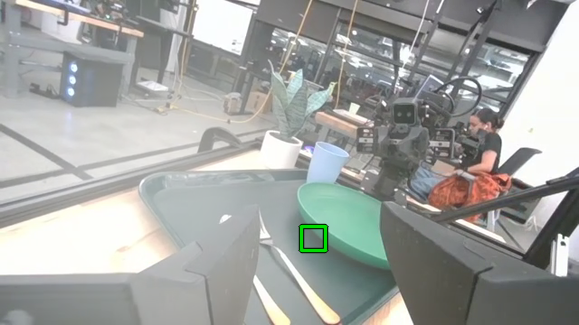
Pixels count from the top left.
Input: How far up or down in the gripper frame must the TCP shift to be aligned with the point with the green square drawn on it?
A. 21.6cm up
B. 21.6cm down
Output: B. 21.6cm down
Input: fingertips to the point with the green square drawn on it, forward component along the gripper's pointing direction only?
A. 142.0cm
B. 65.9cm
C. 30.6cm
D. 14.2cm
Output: C. 30.6cm
